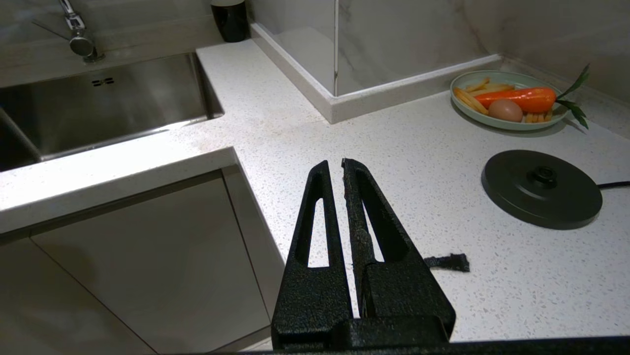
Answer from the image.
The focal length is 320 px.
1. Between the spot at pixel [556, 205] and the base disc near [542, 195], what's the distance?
20 mm
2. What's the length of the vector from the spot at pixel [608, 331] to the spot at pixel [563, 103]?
390 mm
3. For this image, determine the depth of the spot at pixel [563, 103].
532 mm
